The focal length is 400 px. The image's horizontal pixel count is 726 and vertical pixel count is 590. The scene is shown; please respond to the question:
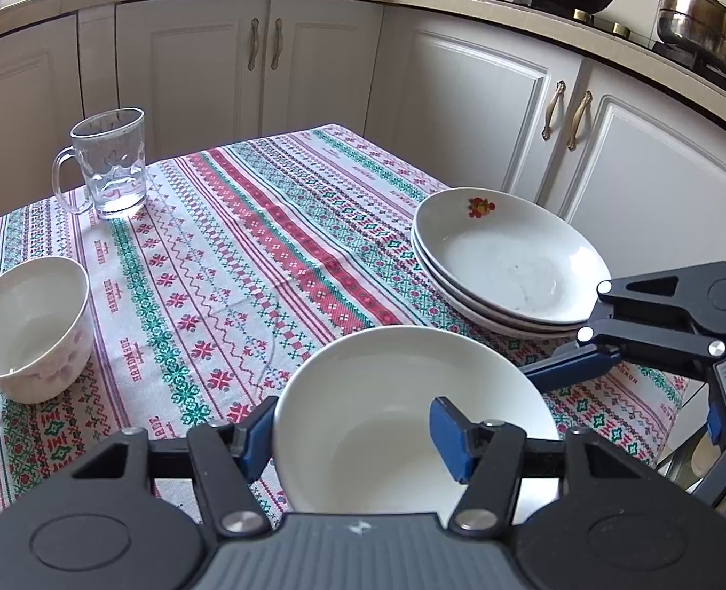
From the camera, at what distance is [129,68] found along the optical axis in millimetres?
680

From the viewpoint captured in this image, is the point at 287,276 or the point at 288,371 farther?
the point at 287,276

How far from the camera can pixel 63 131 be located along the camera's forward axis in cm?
65.4

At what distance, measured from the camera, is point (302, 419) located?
147mm

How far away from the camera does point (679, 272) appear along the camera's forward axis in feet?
0.453

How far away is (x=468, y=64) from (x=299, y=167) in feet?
2.165

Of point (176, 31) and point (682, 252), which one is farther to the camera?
point (176, 31)

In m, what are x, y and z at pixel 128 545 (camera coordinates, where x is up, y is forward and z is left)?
(-0.038, 0.045, 0.036)

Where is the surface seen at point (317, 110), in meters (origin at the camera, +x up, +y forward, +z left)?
(0.549, 1.087, 0.132)

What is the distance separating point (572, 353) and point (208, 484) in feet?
0.492

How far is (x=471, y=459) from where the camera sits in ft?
0.324

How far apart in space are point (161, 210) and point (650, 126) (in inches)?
33.11

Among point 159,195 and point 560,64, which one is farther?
point 560,64

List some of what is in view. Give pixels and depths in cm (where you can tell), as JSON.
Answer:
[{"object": "flowered bowl", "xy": [27, 329], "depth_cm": 21.3}, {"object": "patterned tablecloth", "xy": [236, 251], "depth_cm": 33.2}, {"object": "glass mug", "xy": [108, 164]}, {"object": "plain white bowl", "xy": [406, 394], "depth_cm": 17.8}]

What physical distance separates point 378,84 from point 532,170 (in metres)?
0.576

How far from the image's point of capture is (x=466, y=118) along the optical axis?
92.7cm

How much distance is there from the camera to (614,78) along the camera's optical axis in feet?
1.966

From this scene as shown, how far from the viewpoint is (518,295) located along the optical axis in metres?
0.330
